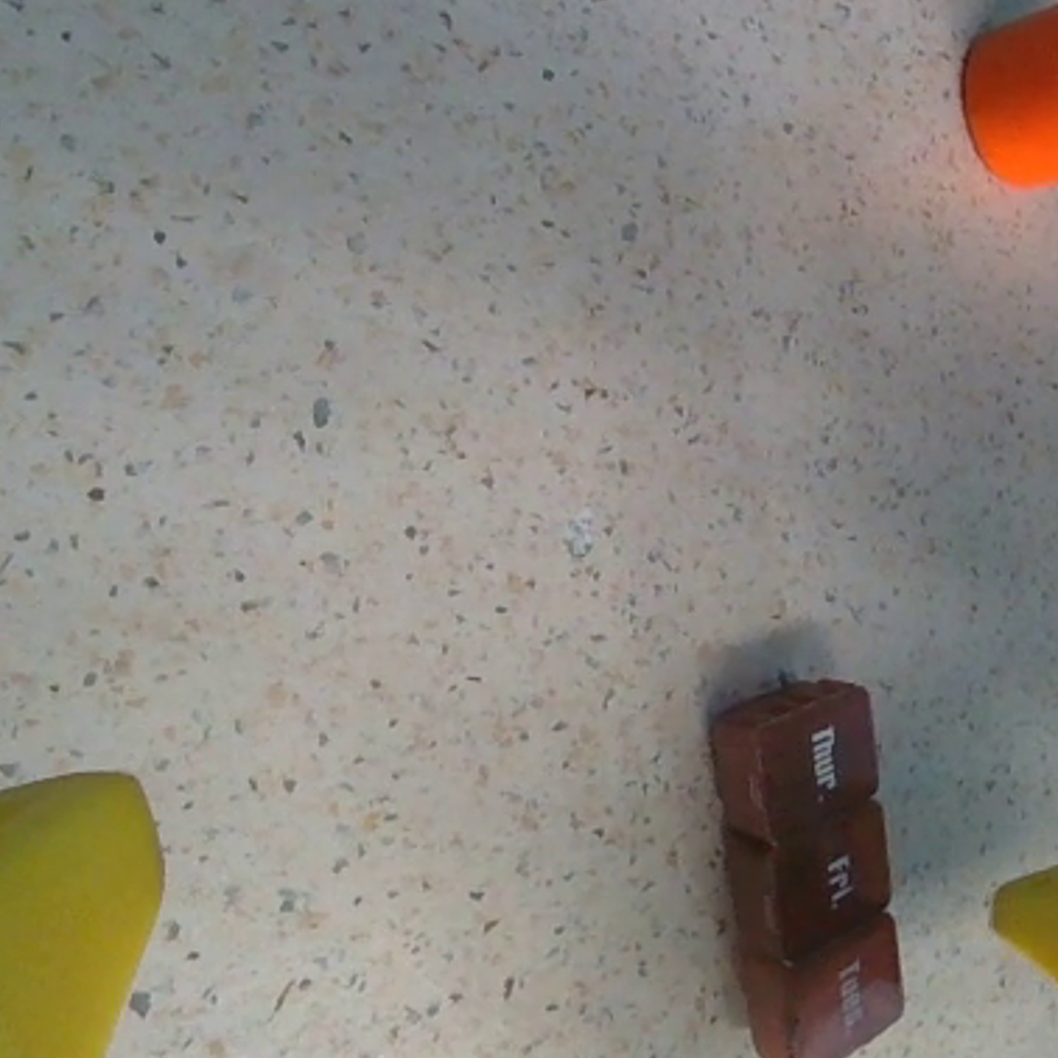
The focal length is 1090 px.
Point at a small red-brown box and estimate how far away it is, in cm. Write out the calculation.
Position in the image: (796, 762)
Edges: (716, 787), (871, 729)
Span in pixels = √((871 - 716)² + (787 - 729)²) = 165 px
Real span ≈ 4.0 cm
Distance = focal length · real span / span in pixels = 1090 · 4.0 / 165 = 26.4 cm
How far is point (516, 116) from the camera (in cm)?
23.5
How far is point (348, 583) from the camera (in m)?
0.208
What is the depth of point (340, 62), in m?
0.211
